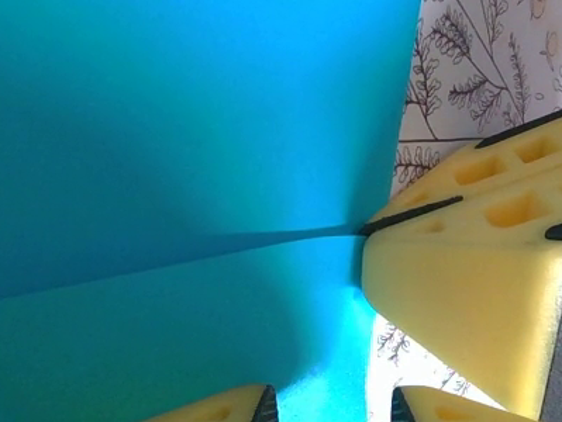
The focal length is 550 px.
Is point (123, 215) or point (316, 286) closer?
point (123, 215)

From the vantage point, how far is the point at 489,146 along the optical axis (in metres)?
0.12

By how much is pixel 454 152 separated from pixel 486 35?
30mm

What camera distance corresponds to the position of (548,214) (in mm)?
87

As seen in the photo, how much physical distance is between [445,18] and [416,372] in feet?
0.28

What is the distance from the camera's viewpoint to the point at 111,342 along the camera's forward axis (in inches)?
3.07

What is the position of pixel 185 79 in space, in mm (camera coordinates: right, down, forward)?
(-13, -18, 77)

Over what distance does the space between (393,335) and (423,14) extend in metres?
0.07

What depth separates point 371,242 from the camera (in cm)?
10.6

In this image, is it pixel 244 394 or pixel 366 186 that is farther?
pixel 366 186

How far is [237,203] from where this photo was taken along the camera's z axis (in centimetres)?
8.8

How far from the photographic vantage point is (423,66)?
114mm

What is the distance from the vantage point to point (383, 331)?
4.92 inches

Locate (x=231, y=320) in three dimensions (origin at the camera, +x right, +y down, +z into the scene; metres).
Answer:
(-0.008, 0.018, 0.092)

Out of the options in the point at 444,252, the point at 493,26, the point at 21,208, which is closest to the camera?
the point at 21,208

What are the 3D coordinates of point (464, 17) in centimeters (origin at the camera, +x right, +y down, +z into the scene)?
(4.2, -4.4, 12.1)

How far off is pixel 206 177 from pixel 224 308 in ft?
0.07

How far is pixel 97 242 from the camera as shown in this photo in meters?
0.07

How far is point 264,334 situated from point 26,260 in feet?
0.14

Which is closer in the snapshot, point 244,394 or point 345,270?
point 244,394

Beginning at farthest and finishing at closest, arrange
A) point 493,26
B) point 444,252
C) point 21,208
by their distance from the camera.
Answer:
point 493,26, point 444,252, point 21,208

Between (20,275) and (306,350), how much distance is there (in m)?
0.06

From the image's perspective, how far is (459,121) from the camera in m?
0.13
